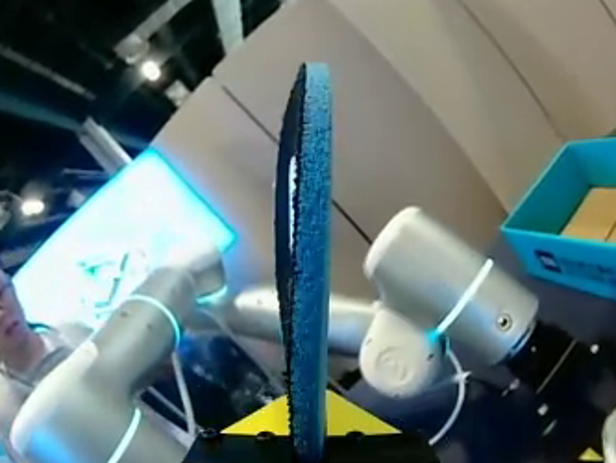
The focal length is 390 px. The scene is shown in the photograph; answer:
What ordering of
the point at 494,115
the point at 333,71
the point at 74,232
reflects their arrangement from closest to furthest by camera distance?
the point at 74,232 → the point at 333,71 → the point at 494,115

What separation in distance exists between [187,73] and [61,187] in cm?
292.2

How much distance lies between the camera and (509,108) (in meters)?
1.961

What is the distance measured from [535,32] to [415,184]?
4.205 feet

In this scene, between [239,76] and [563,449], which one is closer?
[563,449]

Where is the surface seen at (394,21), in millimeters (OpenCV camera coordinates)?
(438, -1079, 1756)

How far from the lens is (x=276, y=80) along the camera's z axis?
1815 mm

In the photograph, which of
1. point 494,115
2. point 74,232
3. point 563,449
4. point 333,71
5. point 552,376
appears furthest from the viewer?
point 494,115

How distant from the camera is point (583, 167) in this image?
0.749 metres

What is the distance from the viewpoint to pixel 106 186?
5.501 feet

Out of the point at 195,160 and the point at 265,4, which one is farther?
the point at 265,4

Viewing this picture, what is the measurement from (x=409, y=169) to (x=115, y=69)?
5.527 metres

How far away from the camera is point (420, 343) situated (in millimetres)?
365

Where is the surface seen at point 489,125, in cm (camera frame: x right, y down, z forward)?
(97.4, -58.4, 189.4)

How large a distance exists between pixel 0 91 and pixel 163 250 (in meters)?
4.095

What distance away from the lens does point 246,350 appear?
2209 millimetres

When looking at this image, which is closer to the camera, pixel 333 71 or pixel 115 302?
pixel 115 302

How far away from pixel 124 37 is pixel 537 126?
558.0 centimetres

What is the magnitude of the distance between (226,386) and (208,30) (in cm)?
579.7

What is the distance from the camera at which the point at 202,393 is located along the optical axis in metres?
2.023

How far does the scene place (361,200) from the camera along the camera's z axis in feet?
6.383

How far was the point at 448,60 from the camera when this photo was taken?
184.3 centimetres

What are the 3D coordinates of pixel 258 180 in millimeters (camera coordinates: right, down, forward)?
(-253, -259, 1958)
